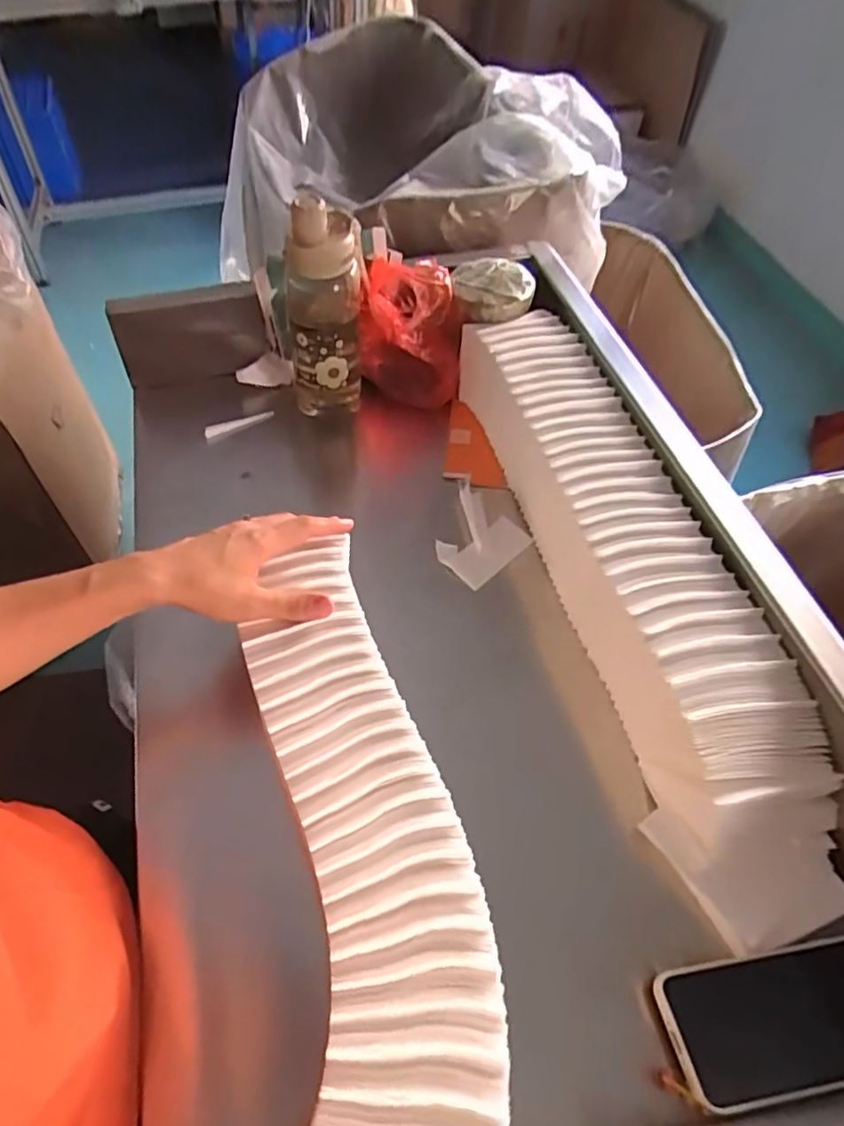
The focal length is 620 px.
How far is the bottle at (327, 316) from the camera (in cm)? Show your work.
Endpoints: (323, 198), (323, 416)
Physical size ≈ 23.6 cm
Size in pixels = 416 - 198 = 218 px
Distance = focal length * physical size / size in pixels = 620 * 23.6 / 218 = 67.1 cm
